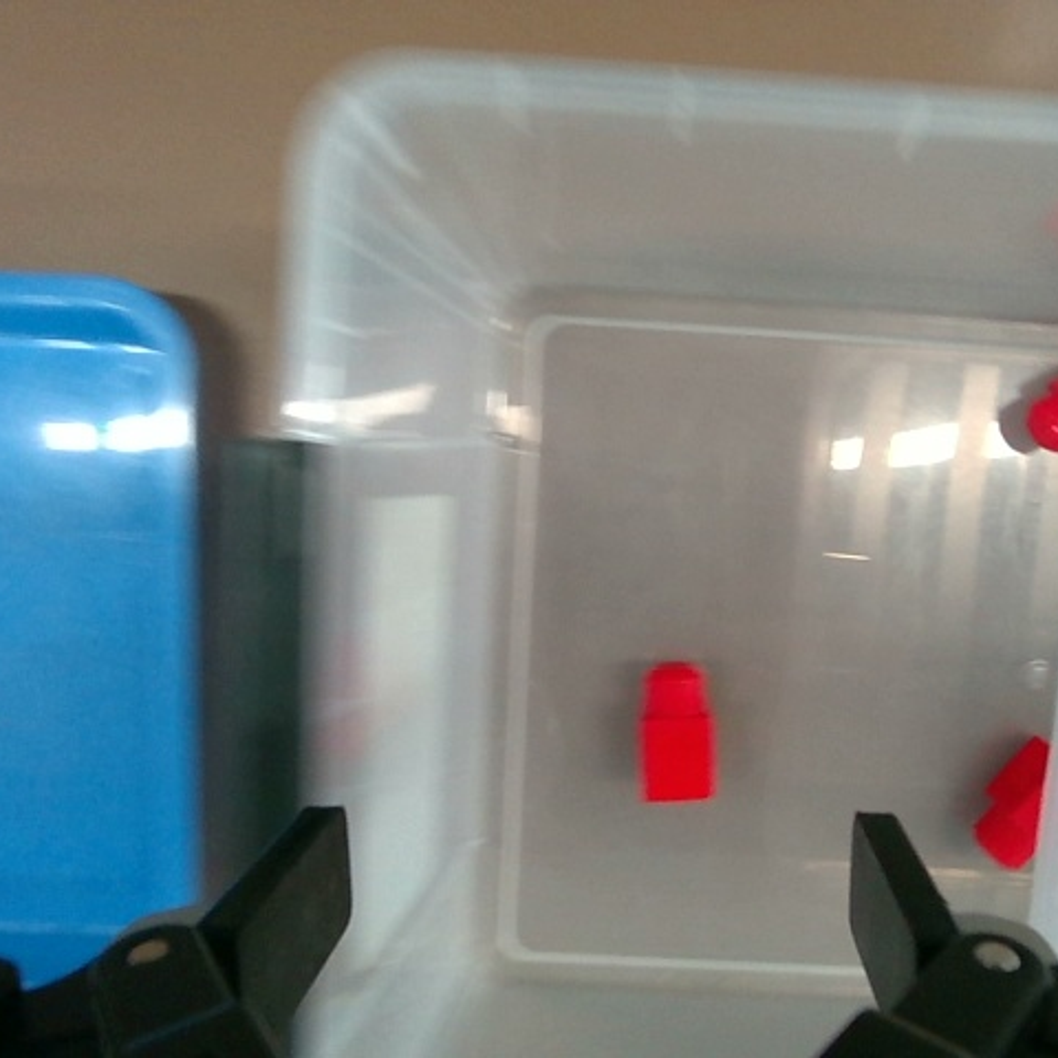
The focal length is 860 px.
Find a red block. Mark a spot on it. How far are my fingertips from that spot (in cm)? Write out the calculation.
Where the fingertips would meet: pixel (599, 861), depth ≈ 16.4 cm
Red block: pixel (677, 726), depth ≈ 36.9 cm
Forward = object depth − fingertip depth = 36.9 − 16.4 = 20.5 cm
Right of the fingertips ≈ 2.1 cm
Down from the fingertips ≈ 1.9 cm
Distance = √(forward² + right² + down²) = √(20.5² + 2.1² + 1.9²) = 20.7 cm
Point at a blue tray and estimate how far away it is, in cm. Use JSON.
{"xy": [69, 781], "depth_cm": 40.9}
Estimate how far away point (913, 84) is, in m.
0.381
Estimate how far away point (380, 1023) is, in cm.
27.8
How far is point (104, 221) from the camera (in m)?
0.383
